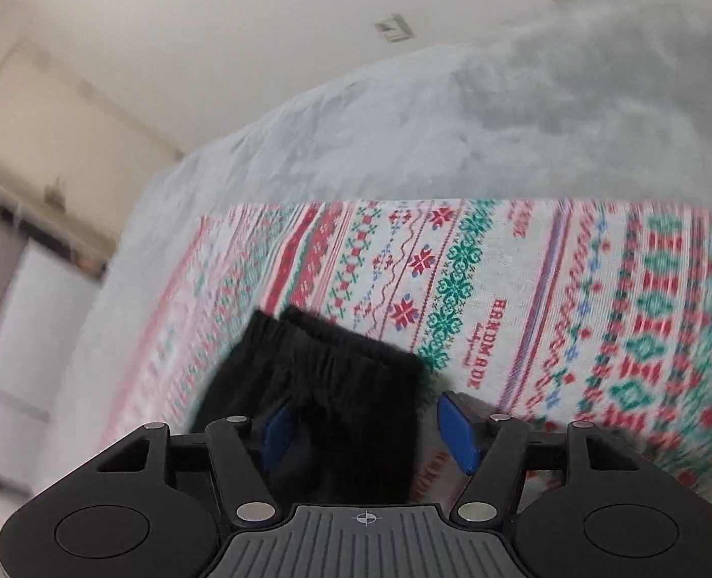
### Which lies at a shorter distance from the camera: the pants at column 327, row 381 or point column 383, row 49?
the pants at column 327, row 381

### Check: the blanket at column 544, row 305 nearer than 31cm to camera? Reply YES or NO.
YES

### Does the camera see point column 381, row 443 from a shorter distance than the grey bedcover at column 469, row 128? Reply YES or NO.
YES

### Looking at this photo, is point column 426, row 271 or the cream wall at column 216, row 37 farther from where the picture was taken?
the cream wall at column 216, row 37

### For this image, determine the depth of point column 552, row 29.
around 18.0cm

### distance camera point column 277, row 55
around 115.4cm

